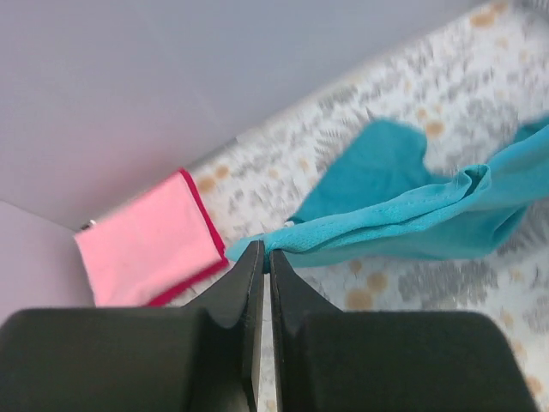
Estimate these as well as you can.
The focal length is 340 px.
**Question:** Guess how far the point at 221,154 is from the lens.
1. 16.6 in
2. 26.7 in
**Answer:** 2

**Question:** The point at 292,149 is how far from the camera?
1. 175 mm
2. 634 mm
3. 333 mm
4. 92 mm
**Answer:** 2

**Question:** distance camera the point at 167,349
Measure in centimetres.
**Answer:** 3.1 cm.

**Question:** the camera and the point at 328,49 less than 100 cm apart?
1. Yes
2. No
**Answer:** 1

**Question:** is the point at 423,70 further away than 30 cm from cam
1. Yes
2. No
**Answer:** 1

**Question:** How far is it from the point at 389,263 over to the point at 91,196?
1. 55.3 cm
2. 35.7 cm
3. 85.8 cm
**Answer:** 1

